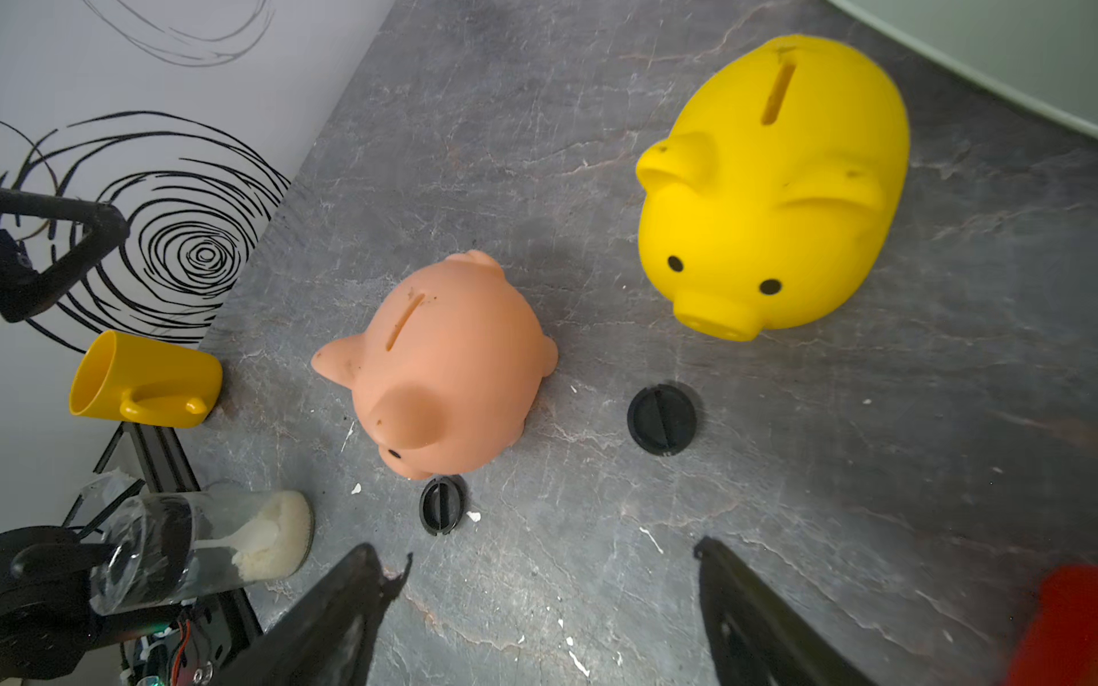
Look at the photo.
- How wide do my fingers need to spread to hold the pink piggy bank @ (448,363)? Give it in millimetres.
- 98mm
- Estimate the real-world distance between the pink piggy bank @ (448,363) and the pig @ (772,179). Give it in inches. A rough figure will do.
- 6in
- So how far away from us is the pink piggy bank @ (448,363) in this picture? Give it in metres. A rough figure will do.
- 0.18m
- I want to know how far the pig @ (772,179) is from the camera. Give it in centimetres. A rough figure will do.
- 13cm
